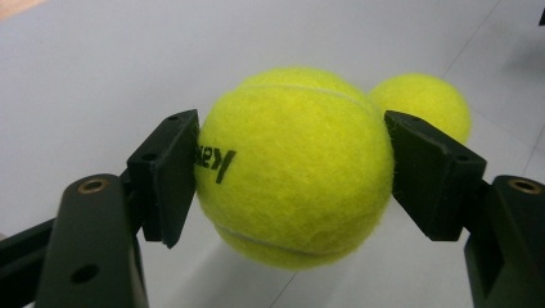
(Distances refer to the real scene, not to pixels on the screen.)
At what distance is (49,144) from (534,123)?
382 mm

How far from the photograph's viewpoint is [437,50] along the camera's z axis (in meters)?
0.269

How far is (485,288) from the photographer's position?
66 millimetres

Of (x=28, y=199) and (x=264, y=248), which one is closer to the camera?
(x=264, y=248)

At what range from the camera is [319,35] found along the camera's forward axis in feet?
0.849

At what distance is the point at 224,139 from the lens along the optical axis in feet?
0.291

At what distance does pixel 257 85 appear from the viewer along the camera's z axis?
0.302 ft

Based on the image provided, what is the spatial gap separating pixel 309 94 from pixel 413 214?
0.174 feet

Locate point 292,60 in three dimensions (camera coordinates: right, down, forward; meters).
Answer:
(0.017, -0.080, 0.240)

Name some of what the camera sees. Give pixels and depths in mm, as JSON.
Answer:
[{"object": "held ball", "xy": [426, 100], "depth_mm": 154}]

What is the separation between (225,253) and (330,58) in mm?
184

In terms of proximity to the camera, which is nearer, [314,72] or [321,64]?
[314,72]

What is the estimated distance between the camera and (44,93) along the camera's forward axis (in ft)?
0.661

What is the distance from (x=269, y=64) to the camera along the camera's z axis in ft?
0.771

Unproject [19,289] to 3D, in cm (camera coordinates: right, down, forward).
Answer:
(-5.7, 3.1, 6.3)

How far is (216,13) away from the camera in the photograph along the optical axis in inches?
10.08

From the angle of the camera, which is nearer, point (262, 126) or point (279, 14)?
point (262, 126)

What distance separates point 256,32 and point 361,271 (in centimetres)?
21.0
